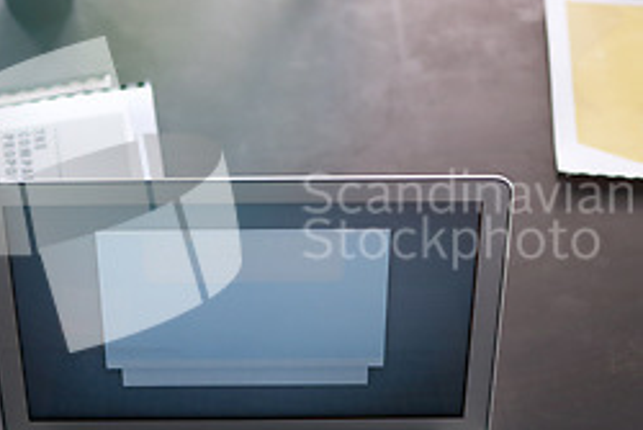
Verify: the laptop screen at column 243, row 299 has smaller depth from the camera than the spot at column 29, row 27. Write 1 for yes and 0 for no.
1
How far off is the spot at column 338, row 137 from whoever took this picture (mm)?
1464
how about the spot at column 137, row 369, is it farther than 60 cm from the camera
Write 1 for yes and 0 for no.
1
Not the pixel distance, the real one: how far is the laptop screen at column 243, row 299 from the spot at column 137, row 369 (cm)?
8.4
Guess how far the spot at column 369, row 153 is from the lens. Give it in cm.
145.0
